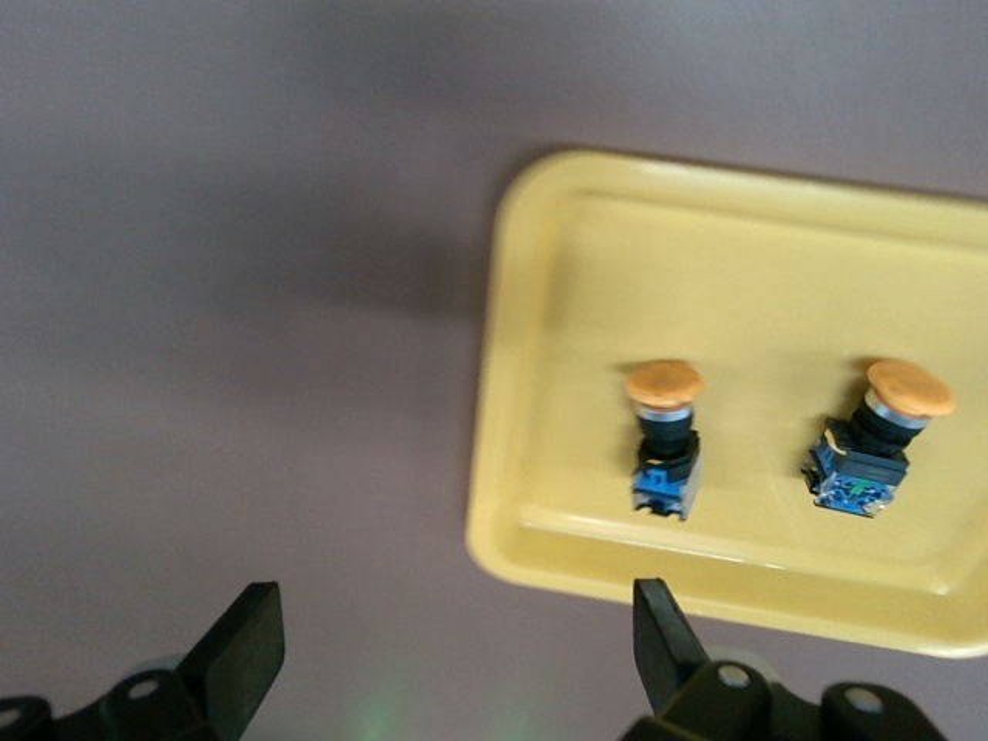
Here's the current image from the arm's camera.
Measured at the fingertips, my distance to the yellow tray seen at (769, 281) is 21.6 cm.
The lateral shift required before the jaws line up with the yellow button seen at (911, 392) is 21.0 cm to the right.
In the tool frame, the up-or-down offset from the tool line to the yellow button seen at (911, 392) is 3.6 cm up.
The approach-axis offset between the TCP and the yellow button seen at (911, 392) is 12.2 cm.
